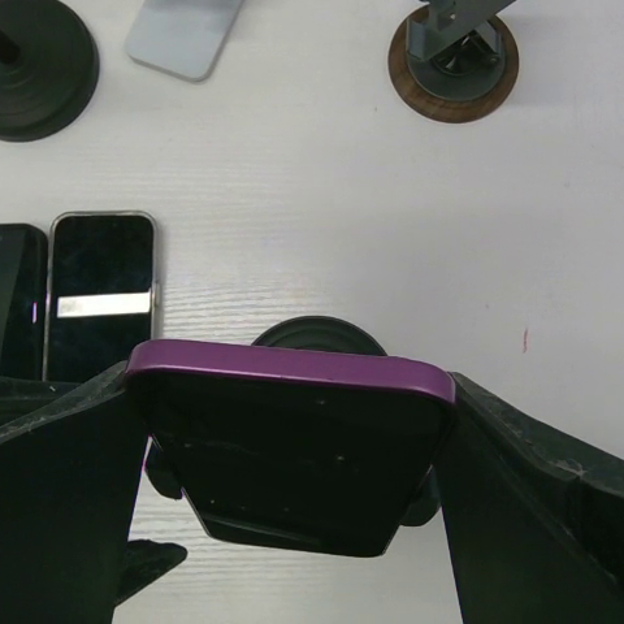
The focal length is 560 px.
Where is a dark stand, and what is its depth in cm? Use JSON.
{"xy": [21, 59], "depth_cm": 39.5}
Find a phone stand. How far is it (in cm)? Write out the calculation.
Location: (473, 81)
Edges: (389, 61), (518, 61)
Size in pixels = 518 - 389 = 129 px
Physical size ≈ 9.2 cm
Distance from the camera = focal length · physical size / size in pixels = 560 · 9.2 / 129 = 39.9 cm
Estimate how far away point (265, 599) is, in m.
0.363
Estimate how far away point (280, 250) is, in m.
0.393
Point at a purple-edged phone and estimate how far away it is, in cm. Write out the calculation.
Location: (300, 434)
Edges: (155, 439), (431, 461)
Size in pixels = √((431 - 155)² + (461 - 439)²) = 277 px
Physical size ≈ 6.6 cm
Distance from the camera = focal length · physical size / size in pixels = 560 · 6.6 / 277 = 13.3 cm
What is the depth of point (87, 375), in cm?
37.6
